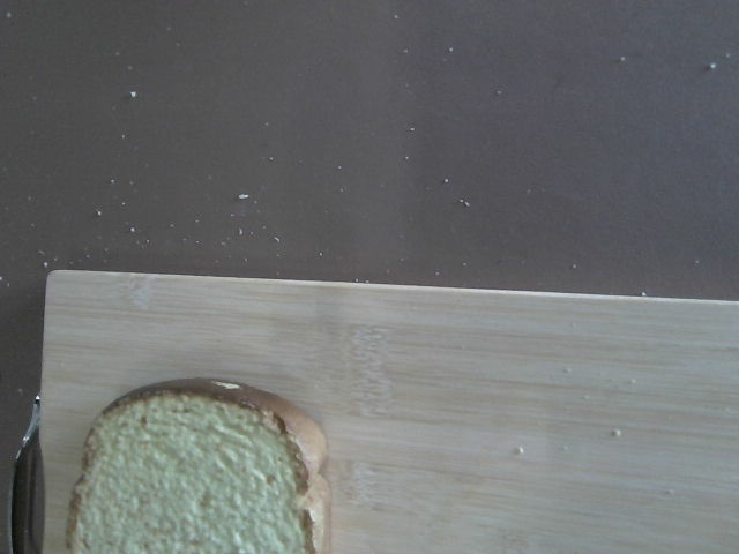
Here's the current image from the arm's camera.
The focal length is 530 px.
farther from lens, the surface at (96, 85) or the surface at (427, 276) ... The surface at (96, 85).
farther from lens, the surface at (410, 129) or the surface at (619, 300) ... The surface at (410, 129).
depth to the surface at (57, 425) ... 0.26 metres.
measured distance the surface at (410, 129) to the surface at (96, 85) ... 0.17 metres.
